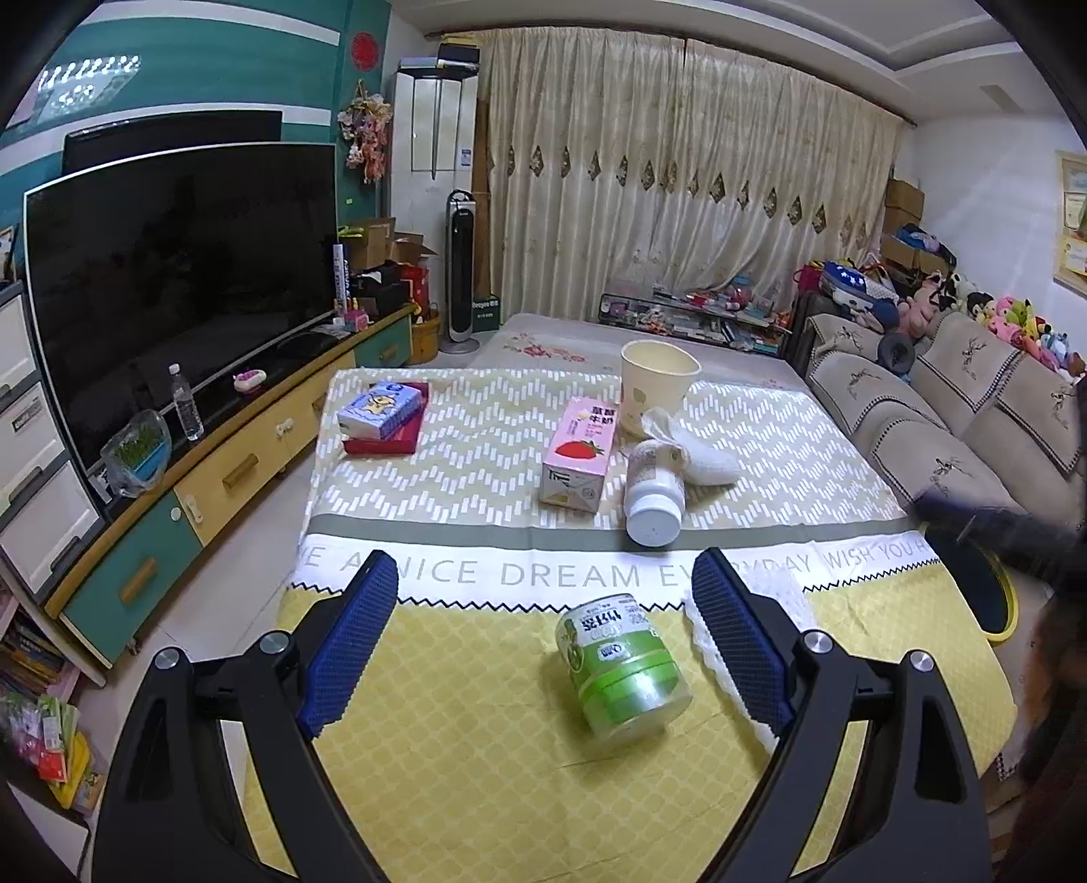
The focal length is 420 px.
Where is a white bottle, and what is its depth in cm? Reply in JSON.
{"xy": [654, 501], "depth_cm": 28.0}
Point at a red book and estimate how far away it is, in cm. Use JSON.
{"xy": [401, 443], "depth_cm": 36.1}
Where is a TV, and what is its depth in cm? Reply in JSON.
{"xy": [232, 246], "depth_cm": 107.0}
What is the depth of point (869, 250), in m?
1.973
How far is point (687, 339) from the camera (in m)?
2.350
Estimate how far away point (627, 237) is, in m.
2.567
